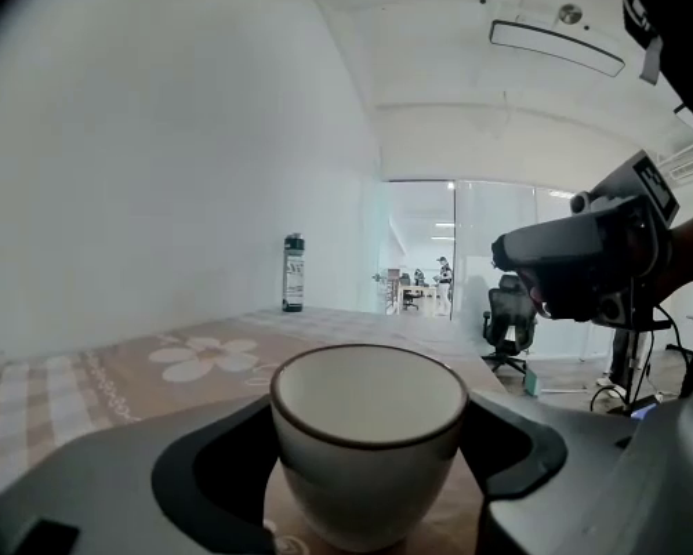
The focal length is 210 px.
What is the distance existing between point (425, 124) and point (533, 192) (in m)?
1.627

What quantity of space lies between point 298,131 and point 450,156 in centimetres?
211.7

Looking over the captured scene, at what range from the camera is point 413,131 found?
7.113 feet

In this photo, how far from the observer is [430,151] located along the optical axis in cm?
217.2

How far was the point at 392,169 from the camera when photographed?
2335mm

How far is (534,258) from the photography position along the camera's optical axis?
0.354 ft

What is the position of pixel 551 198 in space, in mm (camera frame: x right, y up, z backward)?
(2594, 1086, -1864)

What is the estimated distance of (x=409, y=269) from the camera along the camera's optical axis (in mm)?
2777

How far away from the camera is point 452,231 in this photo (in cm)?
249.6

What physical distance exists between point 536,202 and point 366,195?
224.4 cm

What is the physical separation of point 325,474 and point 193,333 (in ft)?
1.443

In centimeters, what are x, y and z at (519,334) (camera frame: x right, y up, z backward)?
(203.6, -66.8, -191.5)

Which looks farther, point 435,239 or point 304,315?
point 435,239

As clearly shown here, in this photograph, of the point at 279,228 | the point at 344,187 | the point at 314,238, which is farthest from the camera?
the point at 344,187

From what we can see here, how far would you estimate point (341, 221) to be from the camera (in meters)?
1.284

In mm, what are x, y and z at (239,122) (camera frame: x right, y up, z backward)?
(-323, 455, -512)

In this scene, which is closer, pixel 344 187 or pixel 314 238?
pixel 314 238

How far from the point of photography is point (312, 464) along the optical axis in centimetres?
7.0

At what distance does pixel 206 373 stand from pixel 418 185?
2.820 m

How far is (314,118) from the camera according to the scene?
0.894 metres

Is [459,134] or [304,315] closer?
[304,315]

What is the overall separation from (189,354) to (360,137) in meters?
1.845

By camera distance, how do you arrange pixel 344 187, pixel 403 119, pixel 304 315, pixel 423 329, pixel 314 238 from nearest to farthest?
pixel 423 329 → pixel 304 315 → pixel 314 238 → pixel 344 187 → pixel 403 119
